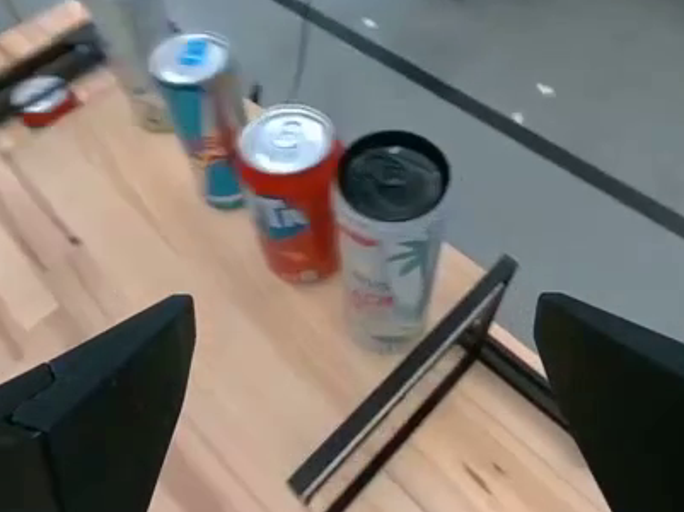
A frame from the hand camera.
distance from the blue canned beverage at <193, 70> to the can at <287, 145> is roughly 83 mm
